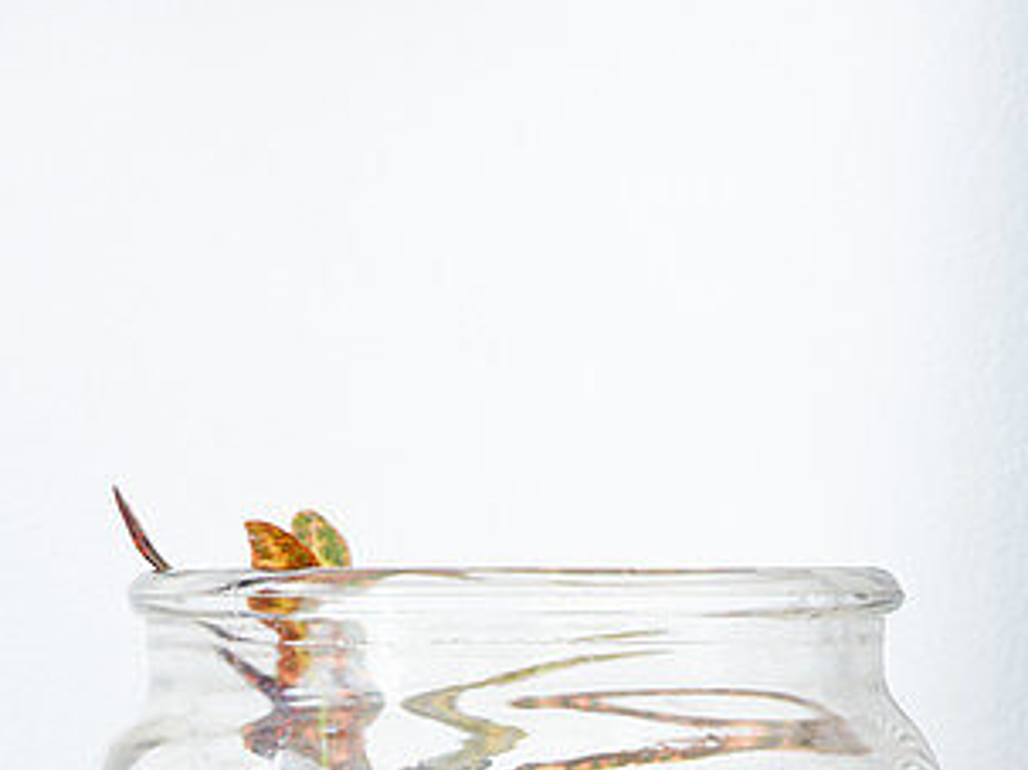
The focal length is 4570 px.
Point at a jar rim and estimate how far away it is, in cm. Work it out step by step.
Pixel: (520, 588)
Edge pixels: (134, 588), (893, 588)
Span in the image = 893 - 134 = 759 px
Real span ≈ 16.7 cm
Distance from the camera = focal length · real span / span in the image = 4570 · 16.7 / 759 = 100.6 cm
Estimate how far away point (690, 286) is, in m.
1.257
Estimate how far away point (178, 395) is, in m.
1.259
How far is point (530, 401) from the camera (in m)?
1.257
